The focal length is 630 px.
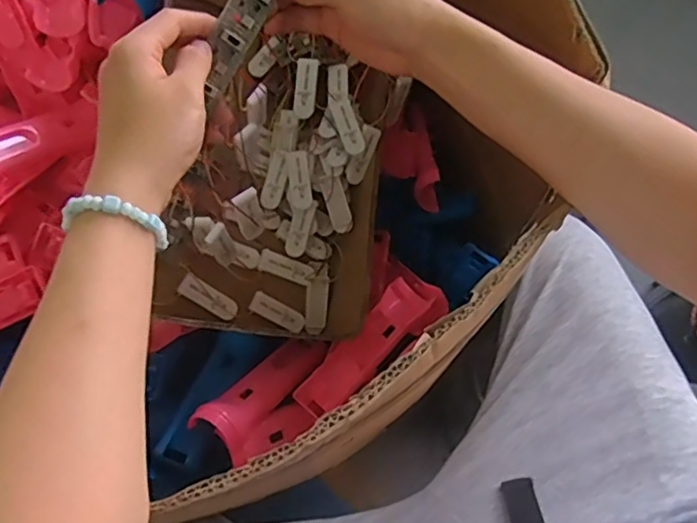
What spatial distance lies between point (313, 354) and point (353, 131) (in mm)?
218

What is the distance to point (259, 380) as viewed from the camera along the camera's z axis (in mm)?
579

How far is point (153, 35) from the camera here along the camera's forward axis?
14.82 inches

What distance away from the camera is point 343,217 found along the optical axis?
0.621 metres

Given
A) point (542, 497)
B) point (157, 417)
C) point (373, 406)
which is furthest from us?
point (157, 417)

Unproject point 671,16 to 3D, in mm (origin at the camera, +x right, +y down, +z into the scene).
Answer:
(738, -559, 1443)

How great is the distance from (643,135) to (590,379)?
0.250 meters

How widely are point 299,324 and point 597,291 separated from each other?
11.48 inches

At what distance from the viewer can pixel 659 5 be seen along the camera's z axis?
1450 millimetres

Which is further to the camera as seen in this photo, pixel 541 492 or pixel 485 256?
pixel 485 256

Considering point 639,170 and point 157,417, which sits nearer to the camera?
point 639,170

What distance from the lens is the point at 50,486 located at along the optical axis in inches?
10.95

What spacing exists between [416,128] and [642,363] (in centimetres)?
34.6

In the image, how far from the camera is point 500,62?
39.4 centimetres

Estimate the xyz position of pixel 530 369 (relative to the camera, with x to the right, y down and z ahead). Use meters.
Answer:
(0.166, 0.099, 0.576)

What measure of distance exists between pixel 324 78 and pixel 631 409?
414 millimetres

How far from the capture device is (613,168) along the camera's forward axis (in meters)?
0.375

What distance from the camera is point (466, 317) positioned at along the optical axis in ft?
1.185

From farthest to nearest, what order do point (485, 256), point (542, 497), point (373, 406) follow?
1. point (485, 256)
2. point (542, 497)
3. point (373, 406)

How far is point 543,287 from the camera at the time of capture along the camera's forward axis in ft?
2.080

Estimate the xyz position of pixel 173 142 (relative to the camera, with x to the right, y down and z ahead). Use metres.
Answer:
(-0.101, -0.069, 0.367)

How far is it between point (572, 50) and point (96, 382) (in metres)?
0.375
